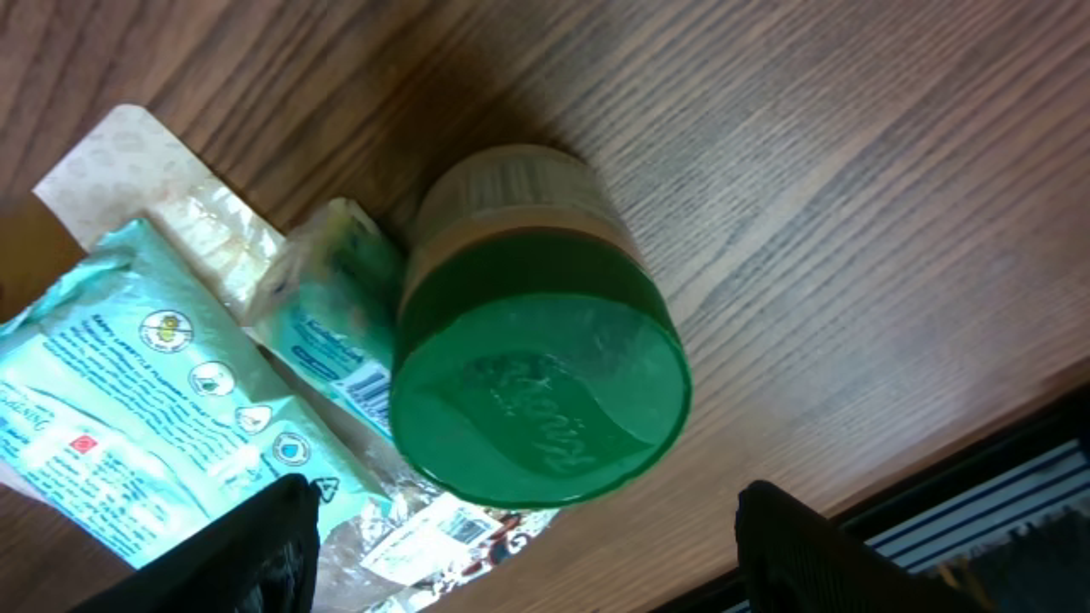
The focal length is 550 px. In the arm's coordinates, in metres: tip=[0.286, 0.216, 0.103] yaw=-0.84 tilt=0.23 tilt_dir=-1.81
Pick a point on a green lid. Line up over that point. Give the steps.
Green lid: at (542, 385)
Spot straight below the gripper: (523, 398)
Error right in the image ≈ 0.003 m
Error up in the image ≈ 0.004 m
Image right, in the arm's axes = (cos(yaw), sin(yaw)) = (cos(-0.84), sin(-0.84)) = (0.667, -0.745)
Image up, in the arm's axes = (-sin(yaw), cos(yaw)) = (0.745, 0.667)
Move = error right × image right + error up × image up = 0.003 × (0.667, -0.745) + 0.004 × (0.745, 0.667) = (0.005, 0.000) m
New position = tip + move = (0.286, 0.216) + (0.005, 0.000) = (0.291, 0.216) m
Length of the move = √(0.005² + 0.000²) = 0.005 m
Lined up already (within 0.02 m)? 0.005 < 0.02, so yes
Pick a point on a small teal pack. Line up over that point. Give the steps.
Small teal pack: at (319, 315)
Spot straight below the gripper: (523, 398)
Error right in the image ≈ -0.048 m
Error up in the image ≈ 0.002 m
Image right, in the arm's axes = (cos(yaw), sin(yaw)) = (cos(-0.84), sin(-0.84)) = (0.667, -0.745)
Image up, in the arm's axes = (-sin(yaw), cos(yaw)) = (0.745, 0.667)
Move = error right × image right + error up × image up = -0.048 × (0.667, -0.745) + 0.002 × (0.745, 0.667) = (-0.031, 0.037) m
New position = tip + move = (0.286, 0.216) + (-0.031, 0.037) = (0.255, 0.253) m
Length of the move = √((-0.031)² + 0.037²) = 0.048 m
Lined up already (within 0.02 m)? 0.048 ≥ 0.02, so no
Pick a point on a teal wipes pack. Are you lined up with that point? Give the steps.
Teal wipes pack: at (157, 424)
Spot straight below the gripper: (523, 398)
Error right in the image ≈ -0.111 m
Error up in the image ≈ -0.046 m
Image right, in the arm's axes = (cos(yaw), sin(yaw)) = (cos(-0.84), sin(-0.84)) = (0.667, -0.745)
Image up, in the arm's axes = (-sin(yaw), cos(yaw)) = (0.745, 0.667)
Move = error right × image right + error up × image up = -0.111 × (0.667, -0.745) + (-0.046) × (0.745, 0.667) = (-0.108, 0.052) m
New position = tip + move = (0.286, 0.216) + (-0.108, 0.052) = (0.178, 0.268) m
Length of the move = √((-0.108)² + 0.052²) = 0.120 m
Lined up (within 0.02 m)? 0.120 ≥ 0.02, so no
